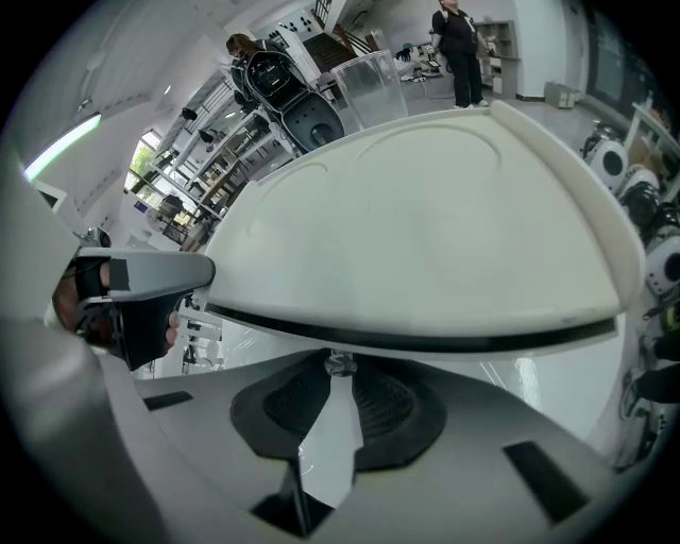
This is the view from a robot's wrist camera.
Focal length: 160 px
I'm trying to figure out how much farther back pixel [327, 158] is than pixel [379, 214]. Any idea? 4.7 centimetres
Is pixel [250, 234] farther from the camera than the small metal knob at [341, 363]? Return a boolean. true
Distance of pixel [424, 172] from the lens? 6.5 centimetres
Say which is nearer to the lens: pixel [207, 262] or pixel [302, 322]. pixel [302, 322]
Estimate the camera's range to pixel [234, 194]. 203.9 centimetres
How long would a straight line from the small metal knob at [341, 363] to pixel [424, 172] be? 11.7 centimetres
